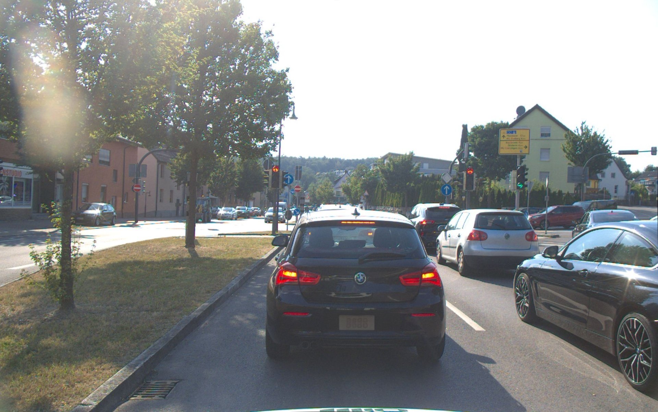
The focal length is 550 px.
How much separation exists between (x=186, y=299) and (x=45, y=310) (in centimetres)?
179

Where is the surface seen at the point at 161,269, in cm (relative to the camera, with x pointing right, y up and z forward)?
(-378, -139, 1213)

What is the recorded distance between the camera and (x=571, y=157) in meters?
59.0

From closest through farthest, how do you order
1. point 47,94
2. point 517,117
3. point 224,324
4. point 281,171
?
point 47,94 < point 224,324 < point 281,171 < point 517,117

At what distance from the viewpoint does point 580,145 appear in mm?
57928

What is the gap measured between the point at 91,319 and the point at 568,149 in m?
59.0

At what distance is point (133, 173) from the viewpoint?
4522 centimetres

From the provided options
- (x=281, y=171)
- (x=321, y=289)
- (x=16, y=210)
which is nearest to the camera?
(x=321, y=289)

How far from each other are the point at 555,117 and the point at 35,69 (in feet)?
231

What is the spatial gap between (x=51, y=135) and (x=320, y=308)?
4331mm

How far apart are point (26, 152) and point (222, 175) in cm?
4020

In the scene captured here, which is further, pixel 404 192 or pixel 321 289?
pixel 404 192

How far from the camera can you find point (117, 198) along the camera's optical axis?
168 ft

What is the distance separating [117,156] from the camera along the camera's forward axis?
51.0 m

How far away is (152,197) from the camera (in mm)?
60860

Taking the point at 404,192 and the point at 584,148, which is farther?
the point at 404,192

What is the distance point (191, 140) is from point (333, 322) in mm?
13030

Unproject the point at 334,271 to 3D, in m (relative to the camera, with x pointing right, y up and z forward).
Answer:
(0.00, -0.58, 4.86)

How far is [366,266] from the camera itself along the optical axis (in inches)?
191

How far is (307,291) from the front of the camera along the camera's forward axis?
16.1ft

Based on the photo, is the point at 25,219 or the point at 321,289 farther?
the point at 25,219

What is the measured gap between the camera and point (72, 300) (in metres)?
6.89

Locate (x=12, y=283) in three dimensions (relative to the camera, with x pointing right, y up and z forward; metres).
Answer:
(-5.49, -1.31, 9.42)
